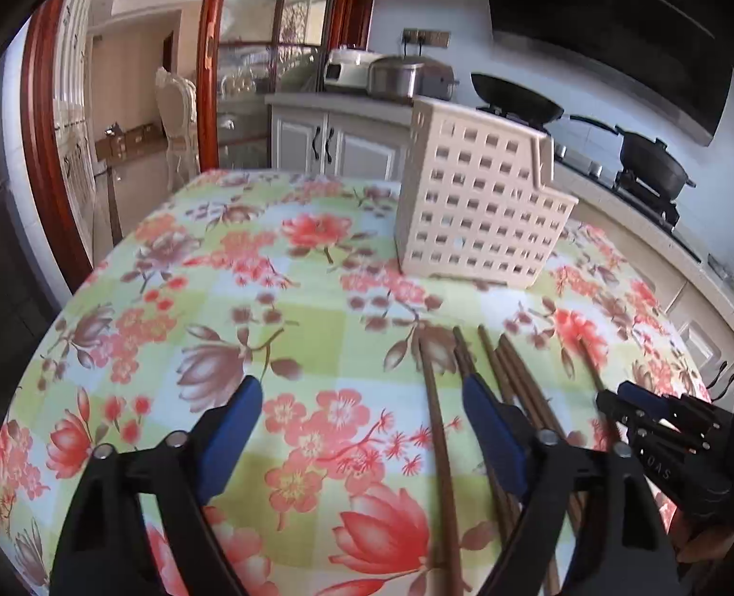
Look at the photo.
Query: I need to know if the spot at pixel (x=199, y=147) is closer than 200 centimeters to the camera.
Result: yep
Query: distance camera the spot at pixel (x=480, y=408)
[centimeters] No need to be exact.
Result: 9 centimeters
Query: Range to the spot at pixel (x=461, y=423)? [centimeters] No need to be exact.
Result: 16 centimeters
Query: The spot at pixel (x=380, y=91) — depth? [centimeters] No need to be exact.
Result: 87 centimeters
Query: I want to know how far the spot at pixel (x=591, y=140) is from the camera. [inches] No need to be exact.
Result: 29 inches
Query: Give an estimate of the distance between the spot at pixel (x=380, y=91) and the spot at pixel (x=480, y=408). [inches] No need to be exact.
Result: 43 inches
